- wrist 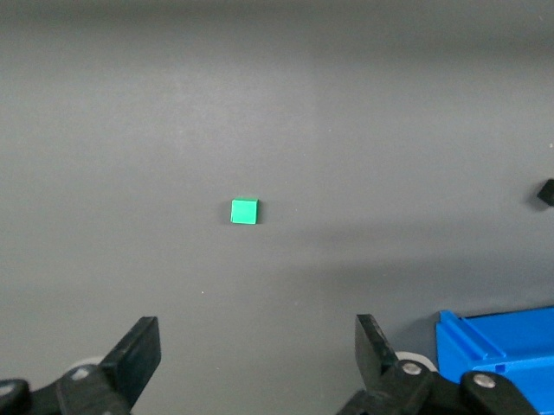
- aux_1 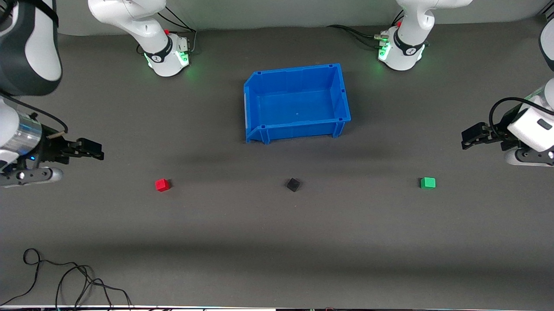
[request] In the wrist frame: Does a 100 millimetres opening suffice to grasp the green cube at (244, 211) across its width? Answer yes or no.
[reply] yes
